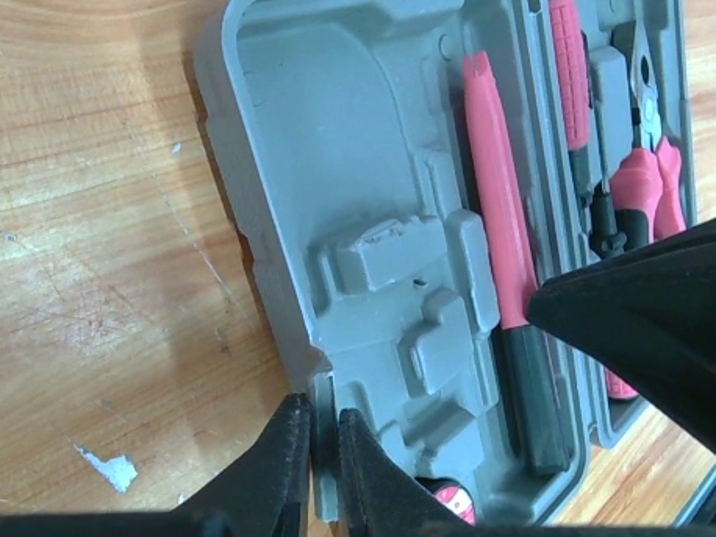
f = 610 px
### Given the gripper's current pointing direction, how far ahead of the fingertips is the case at x=329, y=75? (Unit: m)
0.085 m

